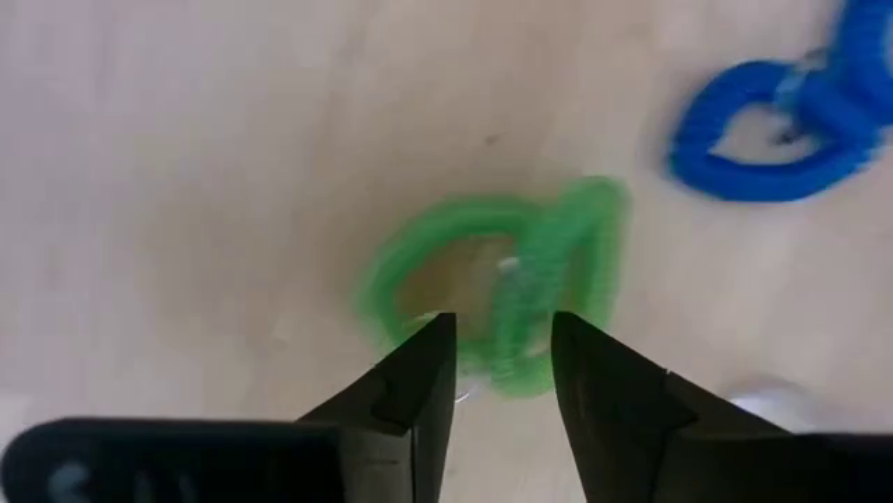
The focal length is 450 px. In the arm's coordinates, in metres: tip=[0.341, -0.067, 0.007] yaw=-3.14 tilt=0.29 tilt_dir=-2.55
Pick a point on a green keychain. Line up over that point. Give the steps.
Green keychain: pixel (565, 232)
Going straight down, the gripper lands at: (483, 325)
Gap right in the picture ≈ 0.019 m
Gap up in the picture ≈ 0.024 m
Picture right, in the arm's axes = (cos(yaw), sin(yaw)) = (cos(-3.14), sin(-3.14)) = (-1.000, -0.002)
Picture up, in the arm's axes = (-sin(yaw), cos(yaw)) = (0.002, -1.000)
Move = gap right × picture right + gap up × picture up = 0.019 × (-1.000, -0.002) + 0.024 × (0.002, -1.000) = (-0.019, -0.024) m
Target = tip + move = (0.341, -0.067) + (-0.019, -0.024) = (0.322, -0.091) m
Distance to move = √((-0.019)² + (-0.024)²) = 0.031 m
Lined up to begin with (within 0.02 m)? 0.031 ≥ 0.02, so no
